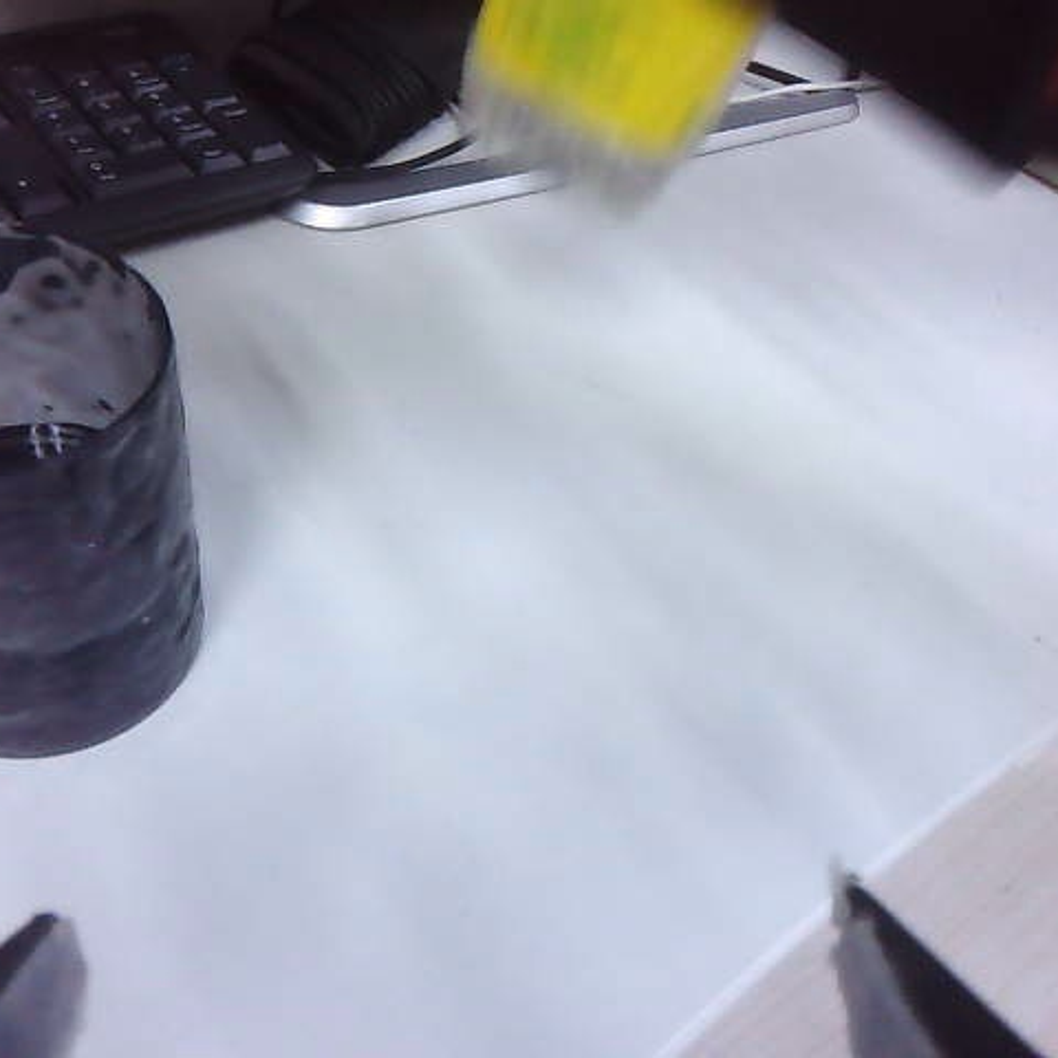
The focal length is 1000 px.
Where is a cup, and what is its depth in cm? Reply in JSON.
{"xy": [12, 560], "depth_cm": 18.6}
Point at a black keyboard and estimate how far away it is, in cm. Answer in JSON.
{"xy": [100, 133], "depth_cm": 36.5}
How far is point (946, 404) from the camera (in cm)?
38.9
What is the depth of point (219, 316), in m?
0.354
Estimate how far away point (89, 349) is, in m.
0.230
